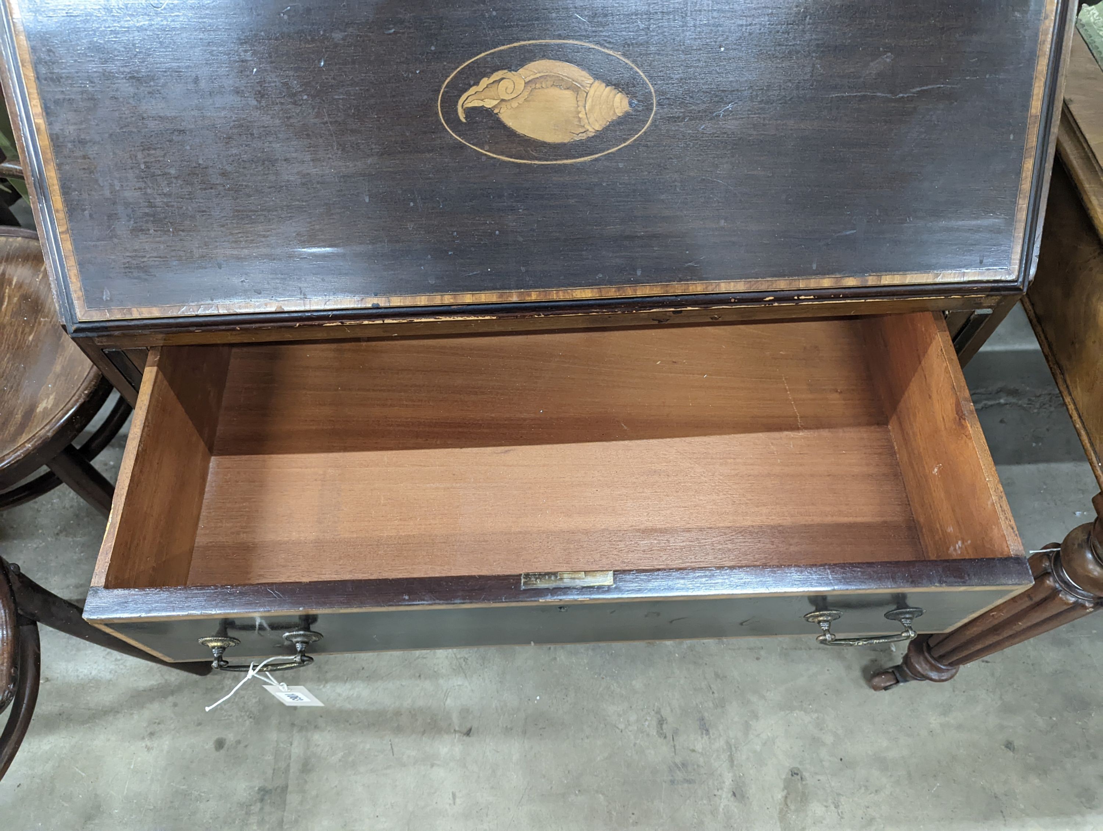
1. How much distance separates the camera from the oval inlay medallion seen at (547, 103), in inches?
25.5 in
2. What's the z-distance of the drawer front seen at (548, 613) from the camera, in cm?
65.7 cm
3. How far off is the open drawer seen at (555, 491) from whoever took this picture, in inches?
31.6 in
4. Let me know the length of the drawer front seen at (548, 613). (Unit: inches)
25.9 in
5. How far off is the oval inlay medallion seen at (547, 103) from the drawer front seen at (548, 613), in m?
0.363 m
